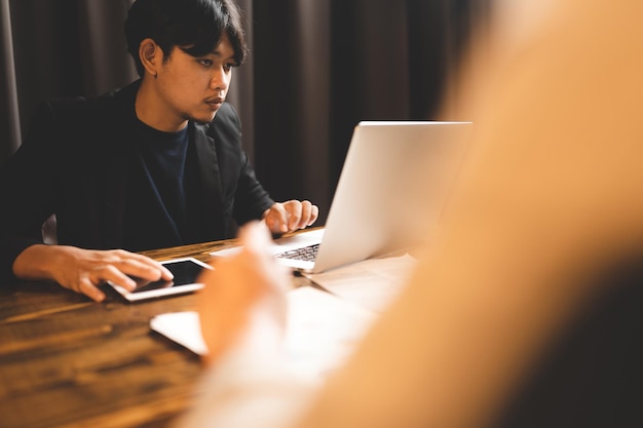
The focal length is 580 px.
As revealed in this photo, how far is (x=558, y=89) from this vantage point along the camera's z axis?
0.28 metres

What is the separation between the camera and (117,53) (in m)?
2.01

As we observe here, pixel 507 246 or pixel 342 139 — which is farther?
pixel 342 139

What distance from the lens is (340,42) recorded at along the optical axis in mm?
2627

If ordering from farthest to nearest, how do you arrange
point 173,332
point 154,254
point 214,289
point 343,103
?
point 343,103, point 154,254, point 173,332, point 214,289

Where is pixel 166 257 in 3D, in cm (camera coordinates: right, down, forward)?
(-32, 9, 120)

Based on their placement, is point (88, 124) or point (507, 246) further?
point (88, 124)

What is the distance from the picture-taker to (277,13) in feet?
7.82

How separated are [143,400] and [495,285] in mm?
427

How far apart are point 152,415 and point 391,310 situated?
13.6 inches

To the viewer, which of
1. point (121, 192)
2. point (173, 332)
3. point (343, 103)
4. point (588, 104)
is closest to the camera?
point (588, 104)

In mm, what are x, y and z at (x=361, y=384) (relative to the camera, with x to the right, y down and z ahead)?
(22, 93, 316)

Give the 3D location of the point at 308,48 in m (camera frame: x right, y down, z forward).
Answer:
(-0.05, -0.69, 2.41)

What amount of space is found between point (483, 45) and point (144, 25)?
6.07 ft

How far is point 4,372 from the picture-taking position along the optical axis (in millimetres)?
652

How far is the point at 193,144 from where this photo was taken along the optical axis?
6.05 feet

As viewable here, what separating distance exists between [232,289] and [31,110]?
1763mm

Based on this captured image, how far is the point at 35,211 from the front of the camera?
1483 mm

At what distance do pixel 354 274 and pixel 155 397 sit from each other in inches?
21.0

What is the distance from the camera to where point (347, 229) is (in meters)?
1.04

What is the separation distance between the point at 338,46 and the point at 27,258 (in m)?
1.89

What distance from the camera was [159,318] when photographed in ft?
2.64

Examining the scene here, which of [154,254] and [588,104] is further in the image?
[154,254]
